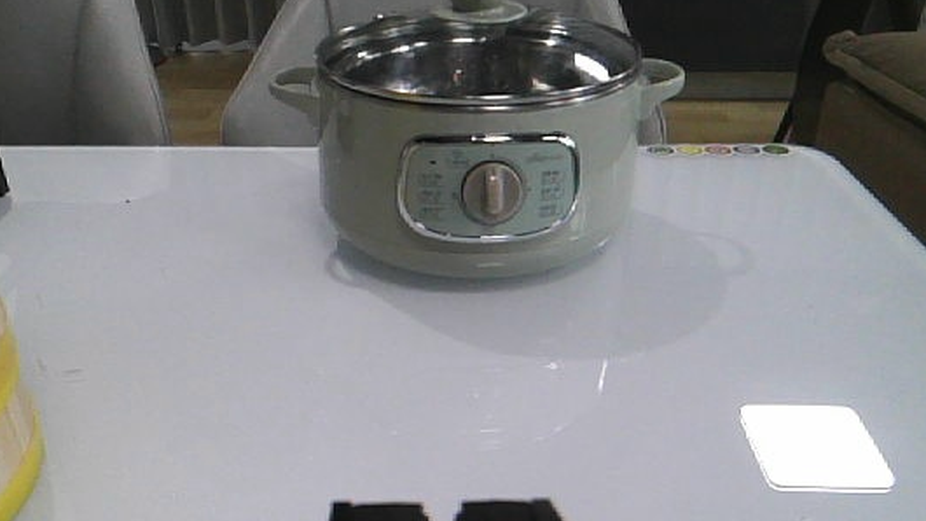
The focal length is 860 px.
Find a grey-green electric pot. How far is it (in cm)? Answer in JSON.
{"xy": [484, 170], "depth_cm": 55.2}
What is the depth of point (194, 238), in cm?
70.2
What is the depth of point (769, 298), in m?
0.618
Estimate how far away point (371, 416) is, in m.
0.499
